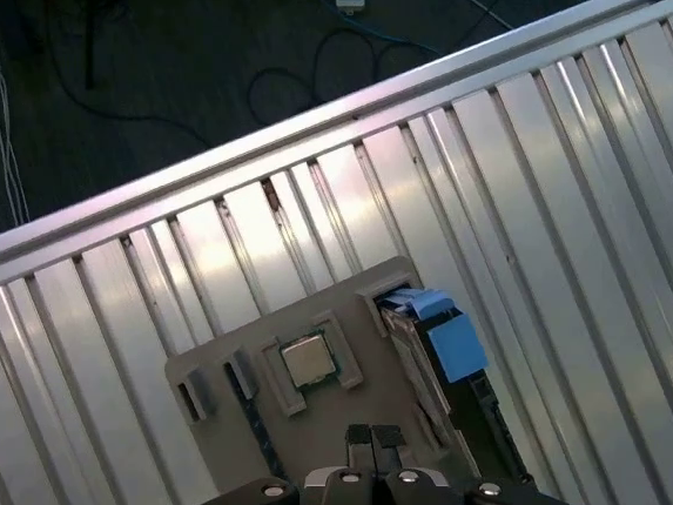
(1) Quick one: depth of the point at (335, 451), in cm?
Solution: 35.1 centimetres.
(2) the camera and the point at (483, 76) more than 80 centimetres apart? Yes or no?
Solution: No.
(3) Need depth of the point at (159, 491) from the camera. [cm]
Solution: Looks like 35.5 centimetres.
